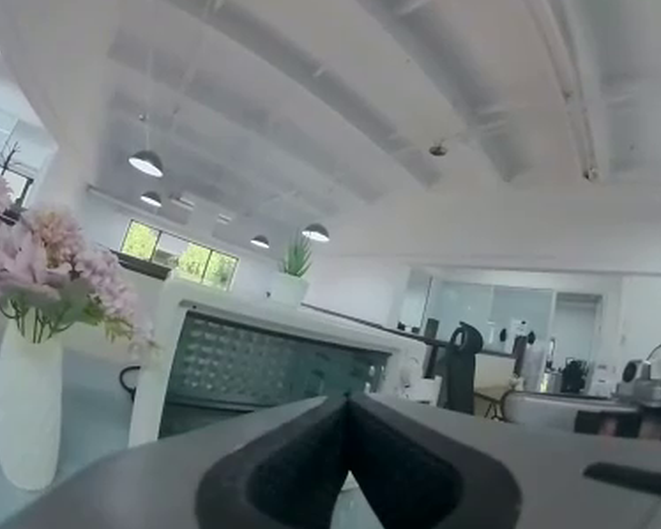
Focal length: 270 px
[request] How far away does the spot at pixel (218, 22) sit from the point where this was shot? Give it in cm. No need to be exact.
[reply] The camera is 226 cm from the spot at pixel (218, 22).
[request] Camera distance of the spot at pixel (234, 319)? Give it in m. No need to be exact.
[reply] That's 0.28 m.
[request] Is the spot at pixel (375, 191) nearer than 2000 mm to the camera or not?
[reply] no
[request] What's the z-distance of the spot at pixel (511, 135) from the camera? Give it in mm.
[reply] Approximately 2737 mm.
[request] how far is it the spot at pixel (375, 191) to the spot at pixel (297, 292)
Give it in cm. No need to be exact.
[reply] Looks like 477 cm.
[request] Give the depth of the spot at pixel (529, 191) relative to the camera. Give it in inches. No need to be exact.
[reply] Somewhere near 125 in.
